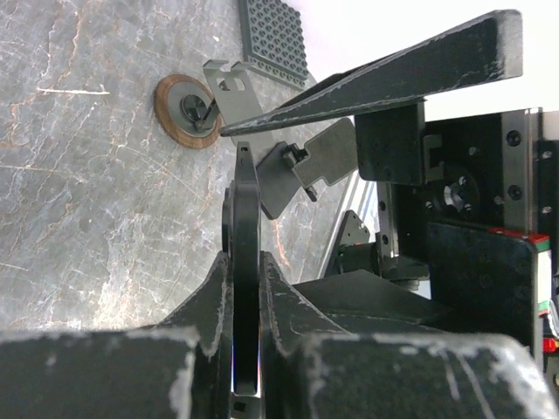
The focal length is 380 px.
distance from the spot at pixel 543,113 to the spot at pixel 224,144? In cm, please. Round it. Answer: 39
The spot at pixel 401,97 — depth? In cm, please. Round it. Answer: 15
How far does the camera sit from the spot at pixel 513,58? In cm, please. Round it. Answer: 12
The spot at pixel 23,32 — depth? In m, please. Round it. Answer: 0.33
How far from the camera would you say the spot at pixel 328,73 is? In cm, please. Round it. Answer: 72
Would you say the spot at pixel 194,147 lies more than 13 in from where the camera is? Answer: yes
